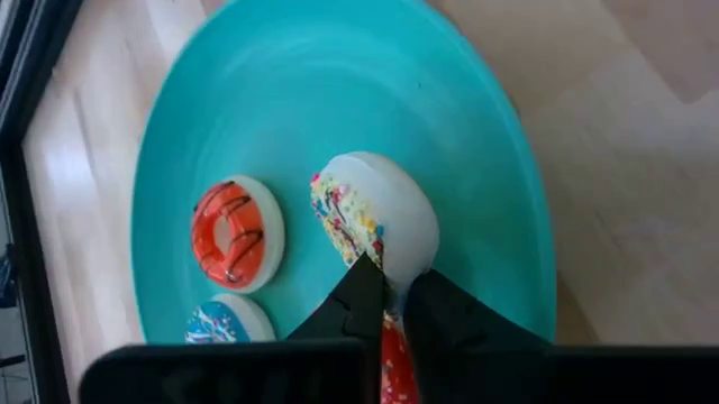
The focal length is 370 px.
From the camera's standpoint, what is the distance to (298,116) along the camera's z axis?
0.153 metres

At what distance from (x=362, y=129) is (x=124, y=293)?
9.85 inches

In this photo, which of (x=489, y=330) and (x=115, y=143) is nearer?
(x=489, y=330)

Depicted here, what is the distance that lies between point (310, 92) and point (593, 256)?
0.378 ft

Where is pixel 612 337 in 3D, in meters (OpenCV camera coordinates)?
(0.067, 0.035, 0.097)

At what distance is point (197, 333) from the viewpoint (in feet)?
0.525

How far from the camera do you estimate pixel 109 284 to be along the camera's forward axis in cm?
29.0

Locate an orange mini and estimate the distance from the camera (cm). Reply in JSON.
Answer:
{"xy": [234, 233], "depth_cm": 14.3}

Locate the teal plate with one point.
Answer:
(472,134)

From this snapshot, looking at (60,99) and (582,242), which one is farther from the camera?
(60,99)

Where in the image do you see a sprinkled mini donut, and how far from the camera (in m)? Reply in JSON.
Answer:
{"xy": [376, 219], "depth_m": 0.093}

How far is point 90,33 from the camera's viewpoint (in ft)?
1.040

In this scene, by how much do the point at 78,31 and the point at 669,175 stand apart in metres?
0.446

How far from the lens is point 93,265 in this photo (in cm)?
30.8

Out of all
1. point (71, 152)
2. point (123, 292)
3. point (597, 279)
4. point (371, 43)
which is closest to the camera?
point (597, 279)

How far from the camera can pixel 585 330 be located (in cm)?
10.0

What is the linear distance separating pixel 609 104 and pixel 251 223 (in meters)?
0.126

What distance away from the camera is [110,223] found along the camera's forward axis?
28.9 centimetres

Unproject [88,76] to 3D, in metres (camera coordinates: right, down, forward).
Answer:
(-0.244, -0.115, 0.319)

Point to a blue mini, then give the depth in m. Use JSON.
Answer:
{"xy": [220, 323], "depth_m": 0.153}

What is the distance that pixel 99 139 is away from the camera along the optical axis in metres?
0.304
